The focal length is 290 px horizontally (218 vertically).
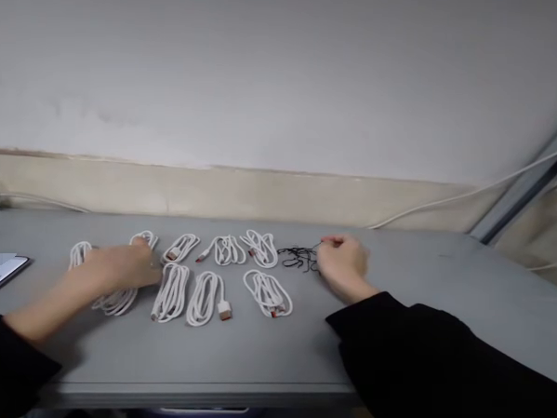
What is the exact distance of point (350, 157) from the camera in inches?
22.19

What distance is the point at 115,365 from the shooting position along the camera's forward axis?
8.40 inches

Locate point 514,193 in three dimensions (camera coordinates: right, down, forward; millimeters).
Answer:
(428, -28, 635)

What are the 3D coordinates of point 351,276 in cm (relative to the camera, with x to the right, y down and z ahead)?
(8.4, 10.5, 34.5)

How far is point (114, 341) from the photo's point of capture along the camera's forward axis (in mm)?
238

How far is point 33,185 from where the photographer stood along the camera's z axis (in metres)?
0.460

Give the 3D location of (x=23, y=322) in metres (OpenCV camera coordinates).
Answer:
(-0.198, 0.116, 0.185)

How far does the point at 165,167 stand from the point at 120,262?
30.4 cm

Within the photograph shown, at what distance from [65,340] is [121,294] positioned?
0.088m

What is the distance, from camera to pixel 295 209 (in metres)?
0.591

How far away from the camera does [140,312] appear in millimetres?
280

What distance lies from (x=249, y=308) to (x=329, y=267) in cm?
11.6

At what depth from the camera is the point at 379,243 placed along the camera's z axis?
1.970ft

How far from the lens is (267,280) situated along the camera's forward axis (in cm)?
36.9

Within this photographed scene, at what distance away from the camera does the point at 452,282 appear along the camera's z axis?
1.507ft
